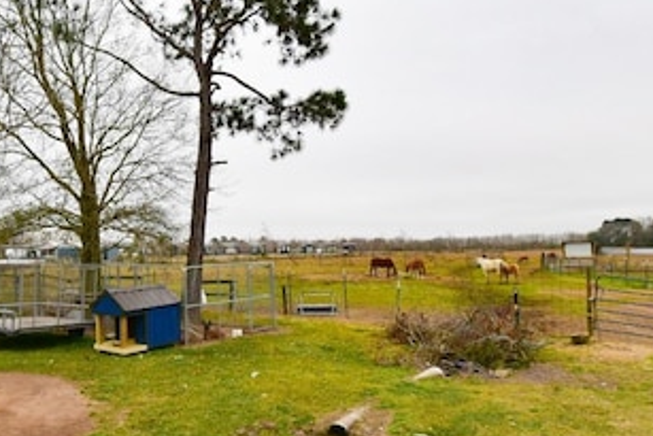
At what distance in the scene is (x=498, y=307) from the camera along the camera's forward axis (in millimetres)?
17228

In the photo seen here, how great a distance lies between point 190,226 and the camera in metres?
16.1

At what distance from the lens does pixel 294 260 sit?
5558 centimetres

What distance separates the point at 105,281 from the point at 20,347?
9.31 ft

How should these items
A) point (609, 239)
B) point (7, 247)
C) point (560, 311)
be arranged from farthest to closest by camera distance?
point (609, 239), point (560, 311), point (7, 247)

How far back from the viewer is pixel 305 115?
15.7 m

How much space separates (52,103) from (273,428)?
11869 mm

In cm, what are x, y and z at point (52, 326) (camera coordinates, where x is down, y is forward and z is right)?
(255, 1402, -649)

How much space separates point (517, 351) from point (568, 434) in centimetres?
476

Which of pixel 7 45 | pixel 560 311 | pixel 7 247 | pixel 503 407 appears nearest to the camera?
pixel 503 407

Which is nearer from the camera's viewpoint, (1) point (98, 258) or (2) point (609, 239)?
(1) point (98, 258)

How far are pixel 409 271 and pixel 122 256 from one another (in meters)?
24.5

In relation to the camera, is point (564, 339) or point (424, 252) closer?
point (564, 339)

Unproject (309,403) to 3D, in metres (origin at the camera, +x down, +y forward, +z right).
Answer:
(2.67, 9.08, -0.29)

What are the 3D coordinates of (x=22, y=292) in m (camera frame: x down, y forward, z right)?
(1.91, 15.20, -7.84)

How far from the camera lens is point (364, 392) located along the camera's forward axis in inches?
386

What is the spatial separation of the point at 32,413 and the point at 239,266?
819cm

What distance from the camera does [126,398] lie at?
9080 mm

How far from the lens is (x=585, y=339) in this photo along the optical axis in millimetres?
14942

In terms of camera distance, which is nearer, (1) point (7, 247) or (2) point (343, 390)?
(2) point (343, 390)

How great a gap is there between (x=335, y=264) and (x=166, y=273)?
3734 cm

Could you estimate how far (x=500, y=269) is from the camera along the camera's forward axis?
1286 inches

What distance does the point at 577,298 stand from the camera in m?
25.0
